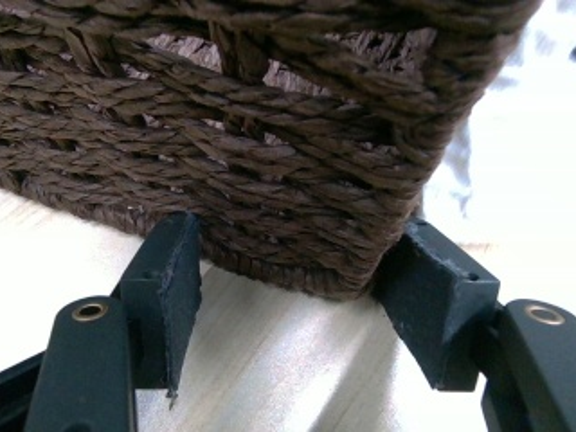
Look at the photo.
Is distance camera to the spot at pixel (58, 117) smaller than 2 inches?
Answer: No
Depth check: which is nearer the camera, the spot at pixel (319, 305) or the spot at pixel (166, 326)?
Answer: The spot at pixel (166, 326)
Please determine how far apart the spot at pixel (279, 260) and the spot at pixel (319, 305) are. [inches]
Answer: About 0.7 inches
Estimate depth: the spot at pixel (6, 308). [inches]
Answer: About 4.0 inches
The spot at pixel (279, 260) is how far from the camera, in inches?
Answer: About 4.0 inches
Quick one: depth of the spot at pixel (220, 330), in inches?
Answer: About 4.1 inches
